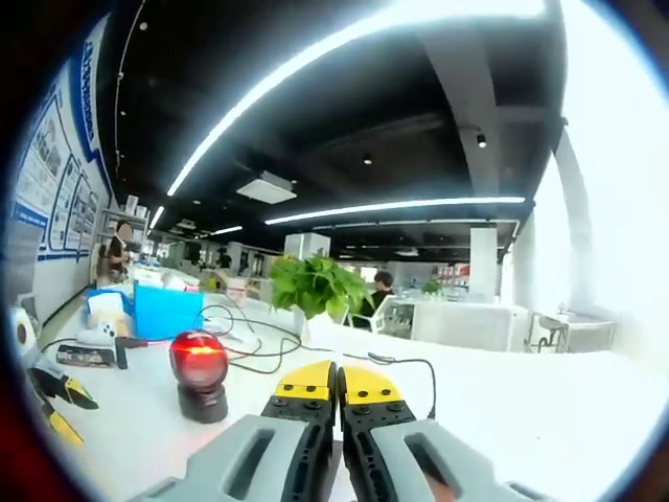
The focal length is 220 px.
1. The blue box at (167, 310) vs the surface at (527, 302), which is nearer the lens?
a) the surface at (527, 302) b) the blue box at (167, 310)
b
2. The scanner at (199, 371) vs the potted plant at (314, 286), which is nearer the lens?
a) the scanner b) the potted plant
a
3. The surface at (482, 268) vs the surface at (462, 181), which is nearer the lens?
a) the surface at (482, 268) b) the surface at (462, 181)
b
4. The surface at (359, 101) vs the surface at (473, 268), which is nearer the lens?
a) the surface at (473, 268) b) the surface at (359, 101)
b
5. Find the distance between the surface at (223, 138) and the camera.
a) 85 cm b) 254 cm c) 439 cm d) 147 cm
b
